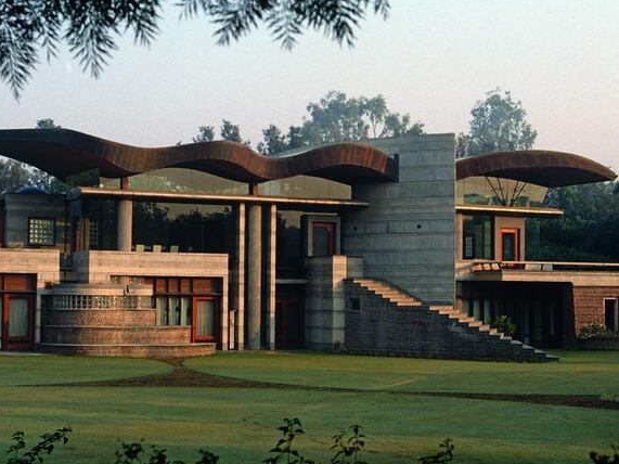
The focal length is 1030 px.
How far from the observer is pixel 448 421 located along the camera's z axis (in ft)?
66.2

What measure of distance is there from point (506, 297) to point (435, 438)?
34068 mm

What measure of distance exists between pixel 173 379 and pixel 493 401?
31.8ft

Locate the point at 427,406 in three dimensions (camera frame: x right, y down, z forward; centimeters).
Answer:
(265, 390, 2307)

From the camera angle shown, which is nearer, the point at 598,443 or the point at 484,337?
the point at 598,443

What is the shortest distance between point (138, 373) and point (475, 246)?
23704 millimetres

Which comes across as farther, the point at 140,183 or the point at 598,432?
the point at 140,183

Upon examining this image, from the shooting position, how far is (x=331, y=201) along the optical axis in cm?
4789

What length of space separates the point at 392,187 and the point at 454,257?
4.34 metres

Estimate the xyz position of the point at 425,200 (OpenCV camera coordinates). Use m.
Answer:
(5.29, -1.46, 47.21)

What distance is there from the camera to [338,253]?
4973 cm

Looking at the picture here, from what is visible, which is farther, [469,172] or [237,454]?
[469,172]

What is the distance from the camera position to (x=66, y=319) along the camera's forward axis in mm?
39305

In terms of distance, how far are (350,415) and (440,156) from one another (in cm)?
2755

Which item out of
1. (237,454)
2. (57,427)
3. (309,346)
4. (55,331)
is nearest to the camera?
(237,454)

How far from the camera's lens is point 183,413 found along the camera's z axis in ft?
68.3

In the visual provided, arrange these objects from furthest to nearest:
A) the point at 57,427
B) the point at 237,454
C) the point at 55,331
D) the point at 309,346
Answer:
the point at 309,346 → the point at 55,331 → the point at 57,427 → the point at 237,454

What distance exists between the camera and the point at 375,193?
4819 centimetres

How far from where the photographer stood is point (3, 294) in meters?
41.3

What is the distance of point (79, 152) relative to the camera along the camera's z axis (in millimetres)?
41037

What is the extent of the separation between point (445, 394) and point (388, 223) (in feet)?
71.3

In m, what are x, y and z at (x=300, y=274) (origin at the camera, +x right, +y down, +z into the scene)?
(-0.40, 1.99, 47.83)

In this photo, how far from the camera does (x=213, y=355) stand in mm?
41074
